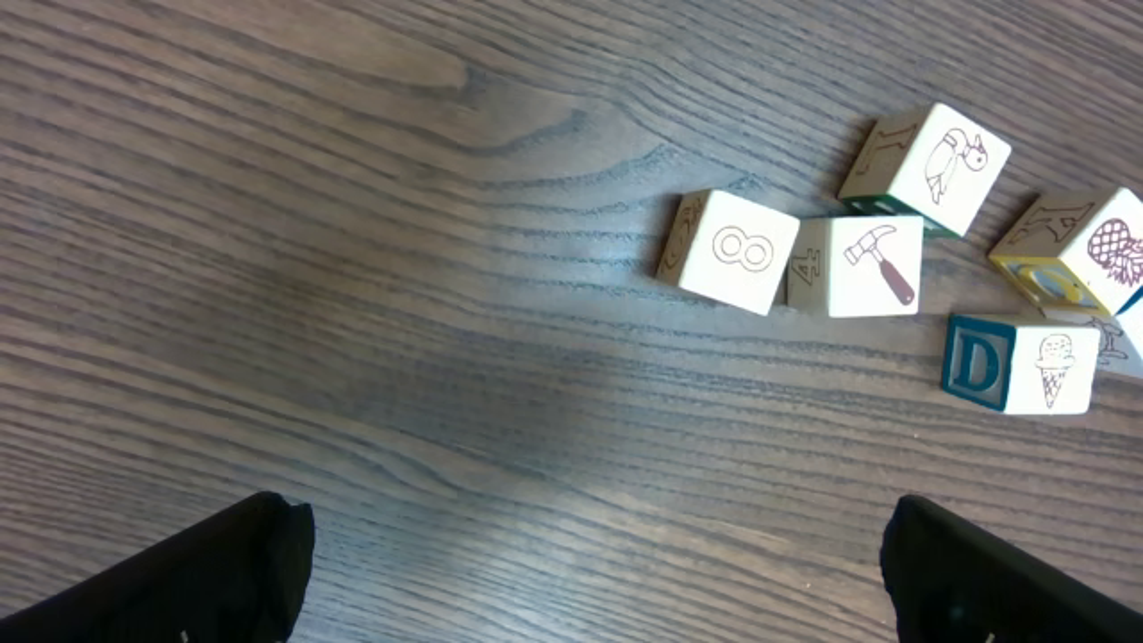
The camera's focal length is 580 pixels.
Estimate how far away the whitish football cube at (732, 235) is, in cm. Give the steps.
Real size ≈ 3.0 cm
Edges: (712, 296), (744, 200)
Apparent size = √((744 - 712)² + (296 - 200)²) = 101 px
Distance = focal length × real size / apparent size = 580 × 3.0 / 101 = 17.2 cm
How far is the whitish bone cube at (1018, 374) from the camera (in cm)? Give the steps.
Real size ≈ 3.1 cm
Edges: (1014, 412), (1026, 318)
Apparent size = √((1026 - 1014)² + (412 - 318)²) = 95 px
Distance = focal length × real size / apparent size = 580 × 3.1 / 95 = 18.9 cm
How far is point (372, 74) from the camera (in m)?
0.182
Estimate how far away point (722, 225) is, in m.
0.170
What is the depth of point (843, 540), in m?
0.224
